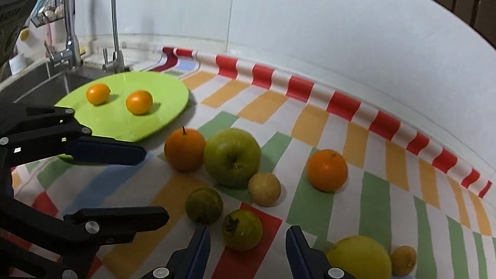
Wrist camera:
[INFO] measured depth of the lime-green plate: 23.6cm
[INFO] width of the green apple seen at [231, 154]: 4.6cm
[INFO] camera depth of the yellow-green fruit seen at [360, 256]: 11.3cm
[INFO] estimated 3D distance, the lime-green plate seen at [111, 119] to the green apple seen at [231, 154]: 18.3cm
